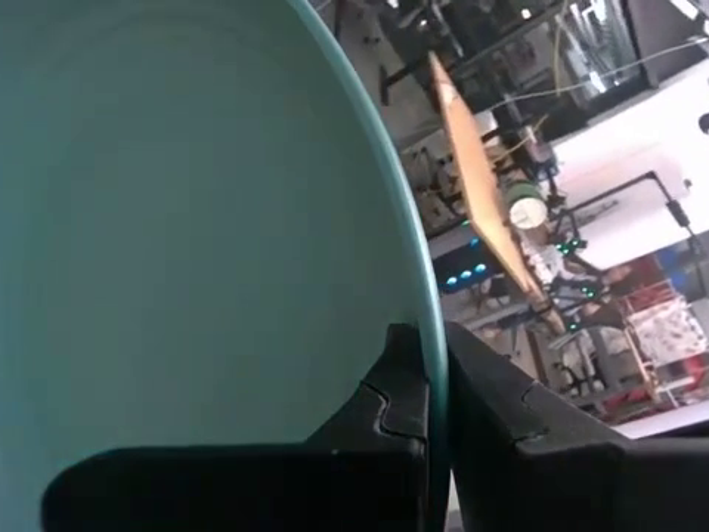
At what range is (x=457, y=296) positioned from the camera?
3.808 meters

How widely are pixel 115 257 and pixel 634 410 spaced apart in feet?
19.504

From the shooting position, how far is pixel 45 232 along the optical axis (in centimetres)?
18.5

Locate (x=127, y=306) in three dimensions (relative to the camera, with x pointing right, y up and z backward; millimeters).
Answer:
(-78, -14, -174)

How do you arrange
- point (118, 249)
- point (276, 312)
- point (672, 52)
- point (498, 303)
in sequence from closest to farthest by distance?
1. point (276, 312)
2. point (118, 249)
3. point (498, 303)
4. point (672, 52)

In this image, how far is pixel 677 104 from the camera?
4.251 metres

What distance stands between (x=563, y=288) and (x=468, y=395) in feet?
11.254

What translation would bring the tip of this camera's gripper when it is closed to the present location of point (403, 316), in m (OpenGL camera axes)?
(-0.009, 0.005, -0.007)

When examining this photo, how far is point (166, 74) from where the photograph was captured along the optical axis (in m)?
0.150

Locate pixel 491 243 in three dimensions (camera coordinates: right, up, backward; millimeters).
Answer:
(753, 125, -2572)

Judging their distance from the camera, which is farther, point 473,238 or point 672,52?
point 672,52

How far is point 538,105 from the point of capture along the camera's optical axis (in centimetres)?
429.5

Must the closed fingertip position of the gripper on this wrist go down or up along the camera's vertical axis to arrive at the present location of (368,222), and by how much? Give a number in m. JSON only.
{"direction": "up", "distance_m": 0.028}

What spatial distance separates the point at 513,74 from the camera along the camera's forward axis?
13.769ft

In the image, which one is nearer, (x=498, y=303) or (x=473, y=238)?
(x=473, y=238)

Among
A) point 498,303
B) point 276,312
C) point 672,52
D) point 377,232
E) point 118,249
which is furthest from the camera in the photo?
point 672,52

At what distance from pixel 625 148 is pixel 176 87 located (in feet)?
17.152

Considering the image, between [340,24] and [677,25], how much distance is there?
2.952m

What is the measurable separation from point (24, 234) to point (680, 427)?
6.052 ft

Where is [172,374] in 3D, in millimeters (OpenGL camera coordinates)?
(-61, -37, -168)

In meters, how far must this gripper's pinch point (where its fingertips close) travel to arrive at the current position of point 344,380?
0.035

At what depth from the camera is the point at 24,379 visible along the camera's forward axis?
0.622ft

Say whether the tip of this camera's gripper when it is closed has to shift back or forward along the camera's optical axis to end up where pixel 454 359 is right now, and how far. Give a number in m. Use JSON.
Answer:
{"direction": "back", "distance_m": 0.024}

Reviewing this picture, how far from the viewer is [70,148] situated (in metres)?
0.175

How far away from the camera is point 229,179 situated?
14.5 cm

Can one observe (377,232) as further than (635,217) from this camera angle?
No

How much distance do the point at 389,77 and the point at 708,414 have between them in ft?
12.464
